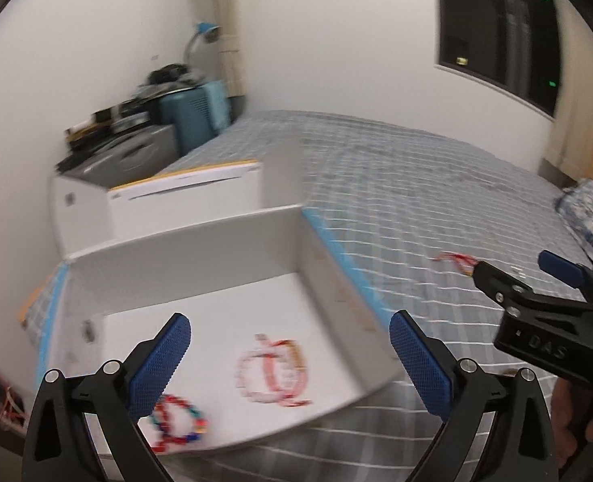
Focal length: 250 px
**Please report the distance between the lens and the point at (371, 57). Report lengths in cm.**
Close to 90.0 centimetres.

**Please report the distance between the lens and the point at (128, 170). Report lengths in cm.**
Close to 65.3 centimetres.

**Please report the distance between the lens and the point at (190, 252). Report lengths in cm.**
Close to 29.6 centimetres.

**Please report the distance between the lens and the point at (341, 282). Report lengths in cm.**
Close to 25.8 centimetres.

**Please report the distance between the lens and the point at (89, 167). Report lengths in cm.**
Close to 50.8 centimetres.

